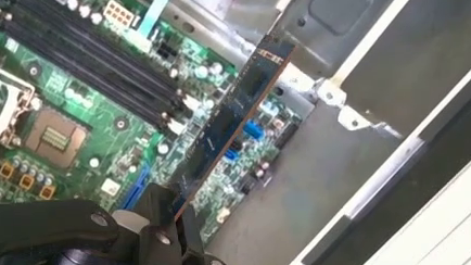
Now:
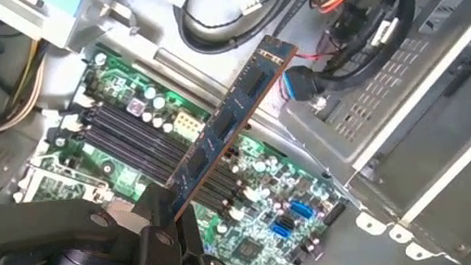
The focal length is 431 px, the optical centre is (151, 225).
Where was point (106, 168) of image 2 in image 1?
[33, 71]
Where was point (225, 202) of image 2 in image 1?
[164, 115]
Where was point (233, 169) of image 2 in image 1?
[172, 74]
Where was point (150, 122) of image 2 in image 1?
[76, 10]
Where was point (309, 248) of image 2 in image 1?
[258, 173]
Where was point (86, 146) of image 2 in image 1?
[9, 41]
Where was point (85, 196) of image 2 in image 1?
[7, 101]
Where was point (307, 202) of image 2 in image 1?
[257, 120]
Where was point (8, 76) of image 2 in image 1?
out of view
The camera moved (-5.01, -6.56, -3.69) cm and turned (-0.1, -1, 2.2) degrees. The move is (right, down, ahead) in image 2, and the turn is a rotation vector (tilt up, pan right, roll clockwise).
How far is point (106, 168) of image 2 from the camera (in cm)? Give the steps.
In image 1: (33, 71)
Lens distortion: small
Without the rotation = (33, 71) rotated by (0.1, 1, -2.2) degrees = (35, 75)
Disparity in y = 75 - 168 = -93 px
Pixels from centre = 75 - 225 = -150 px
Depth = (focal length * move down - pixels from centre * move ahead) / disparity = (431 * (-6.56) - (-150) * (-3.69)) / (-93) = (-2827.36 - 553.5) / (-93) = -3380.86 / (-93) = 36.4 cm
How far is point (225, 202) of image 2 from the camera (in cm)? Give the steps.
In image 1: (164, 115)
Lens distortion: small
Without the rotation = (164, 115) rotated by (0.1, 1, -2.2) degrees = (167, 114)
Disparity in y = 114 - 202 = -88 px
Pixels from centre = 114 - 225 = -111 px
Depth = (focal length * move down - pixels from centre * move ahead) / disparity = (431 * (-6.56) - (-111) * (-3.69)) / (-88) = (-2827.36 - 409.59) / (-88) = -3236.95 / (-88) = 36.8 cm
